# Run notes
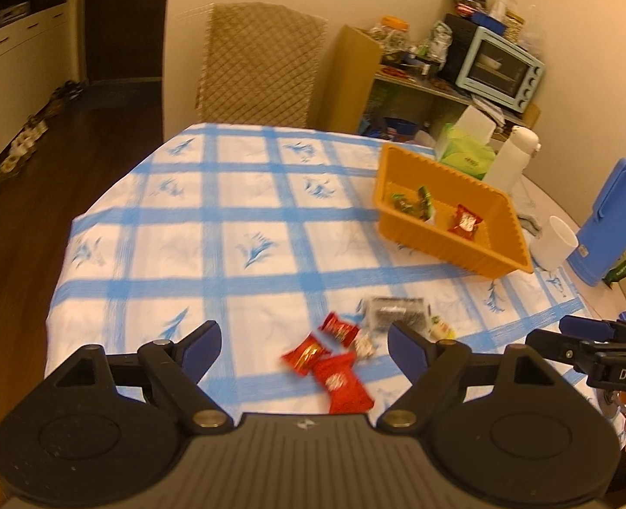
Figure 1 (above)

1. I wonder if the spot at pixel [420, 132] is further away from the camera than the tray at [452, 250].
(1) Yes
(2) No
1
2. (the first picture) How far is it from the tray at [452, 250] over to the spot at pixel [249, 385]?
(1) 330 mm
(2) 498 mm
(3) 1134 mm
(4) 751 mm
1
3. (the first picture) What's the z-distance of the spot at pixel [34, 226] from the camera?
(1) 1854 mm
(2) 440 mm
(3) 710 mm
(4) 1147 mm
4
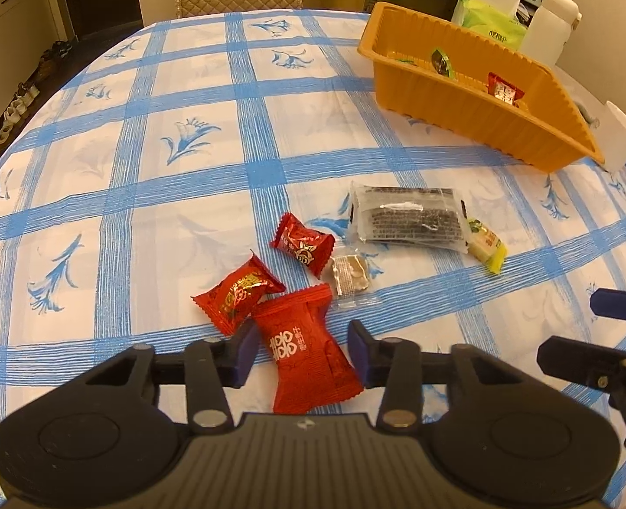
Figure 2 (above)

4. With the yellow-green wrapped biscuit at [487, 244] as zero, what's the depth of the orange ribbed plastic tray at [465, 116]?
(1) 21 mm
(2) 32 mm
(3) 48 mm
3
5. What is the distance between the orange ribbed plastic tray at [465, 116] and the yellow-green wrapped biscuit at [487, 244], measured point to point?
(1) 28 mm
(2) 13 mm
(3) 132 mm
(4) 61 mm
3
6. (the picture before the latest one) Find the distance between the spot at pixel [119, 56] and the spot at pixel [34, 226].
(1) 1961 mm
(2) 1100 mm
1
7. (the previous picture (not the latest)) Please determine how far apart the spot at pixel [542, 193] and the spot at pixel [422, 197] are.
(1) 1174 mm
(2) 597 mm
2
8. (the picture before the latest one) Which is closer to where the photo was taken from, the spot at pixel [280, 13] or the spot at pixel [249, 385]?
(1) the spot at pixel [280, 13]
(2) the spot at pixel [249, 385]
2
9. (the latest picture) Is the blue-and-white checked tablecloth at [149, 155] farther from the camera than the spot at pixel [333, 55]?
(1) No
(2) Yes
1
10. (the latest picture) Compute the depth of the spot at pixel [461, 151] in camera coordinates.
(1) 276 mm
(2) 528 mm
1
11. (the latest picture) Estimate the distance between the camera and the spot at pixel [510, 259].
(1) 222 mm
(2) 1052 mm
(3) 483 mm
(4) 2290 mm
1
